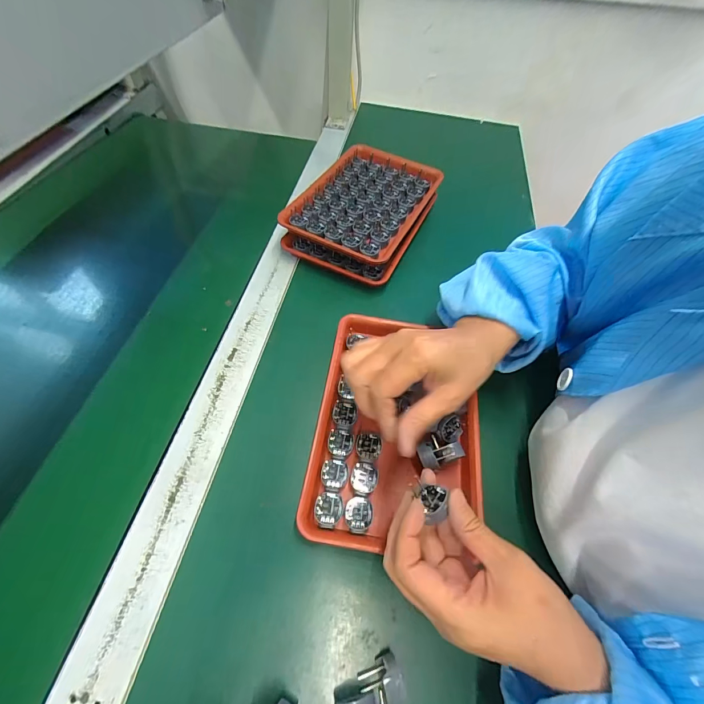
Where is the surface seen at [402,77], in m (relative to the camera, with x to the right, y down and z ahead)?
(0.110, -0.595, 0.743)

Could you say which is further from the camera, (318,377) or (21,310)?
(21,310)

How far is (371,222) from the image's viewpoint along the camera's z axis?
468 millimetres

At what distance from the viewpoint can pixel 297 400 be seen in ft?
1.70

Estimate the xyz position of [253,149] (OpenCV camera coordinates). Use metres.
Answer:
(-0.227, -0.463, 0.784)

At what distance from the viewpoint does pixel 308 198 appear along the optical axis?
0.48m

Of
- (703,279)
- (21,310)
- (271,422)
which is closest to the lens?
(703,279)

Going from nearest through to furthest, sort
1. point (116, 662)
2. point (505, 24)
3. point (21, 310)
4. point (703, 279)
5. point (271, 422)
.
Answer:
point (703, 279), point (116, 662), point (271, 422), point (505, 24), point (21, 310)

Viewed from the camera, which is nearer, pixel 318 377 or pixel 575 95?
pixel 318 377

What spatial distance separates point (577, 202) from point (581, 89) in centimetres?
24.7

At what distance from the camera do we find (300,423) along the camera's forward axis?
523mm

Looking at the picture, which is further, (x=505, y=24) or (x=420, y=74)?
(x=420, y=74)

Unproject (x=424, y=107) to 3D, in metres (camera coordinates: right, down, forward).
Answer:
(0.155, -0.526, 0.737)

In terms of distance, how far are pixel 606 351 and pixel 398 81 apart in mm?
783

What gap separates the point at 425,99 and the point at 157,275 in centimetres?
71.4

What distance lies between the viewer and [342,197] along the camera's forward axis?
0.50 meters

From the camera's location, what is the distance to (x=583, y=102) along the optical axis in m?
0.70

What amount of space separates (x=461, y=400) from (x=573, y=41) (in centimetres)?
76.1

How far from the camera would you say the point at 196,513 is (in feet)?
0.99

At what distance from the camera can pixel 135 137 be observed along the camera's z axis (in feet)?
2.50

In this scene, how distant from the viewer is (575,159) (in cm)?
78.9

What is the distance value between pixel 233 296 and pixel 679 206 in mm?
696

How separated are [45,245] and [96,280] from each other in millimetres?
105
